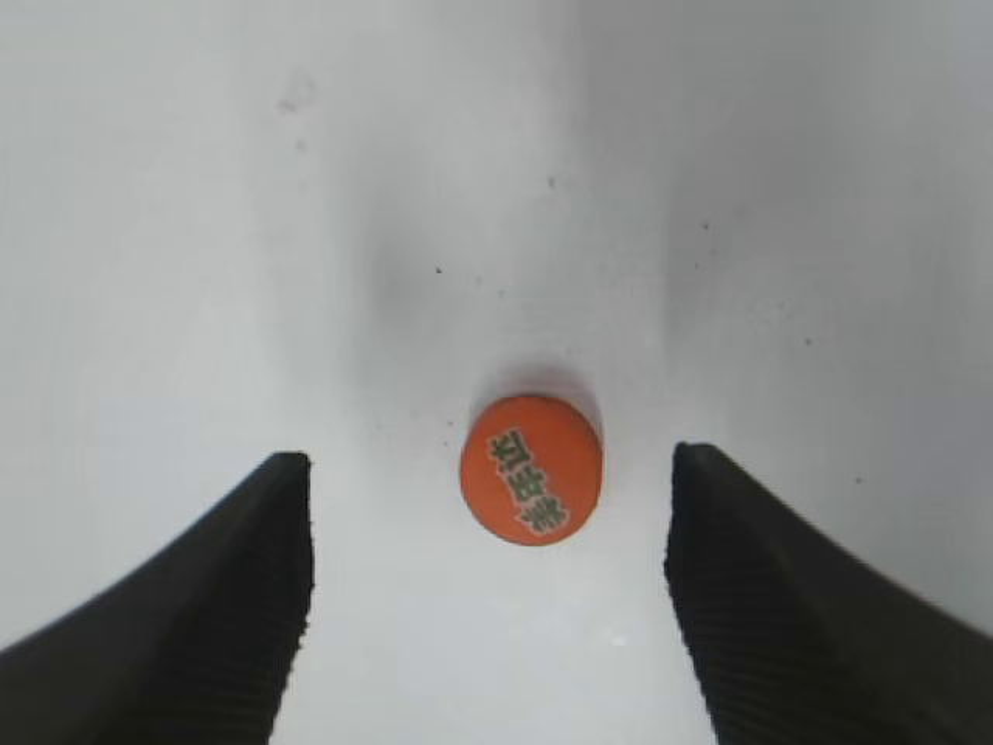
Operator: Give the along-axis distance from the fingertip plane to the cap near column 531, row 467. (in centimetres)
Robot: The cap near column 531, row 467 is 1.4 cm ahead.
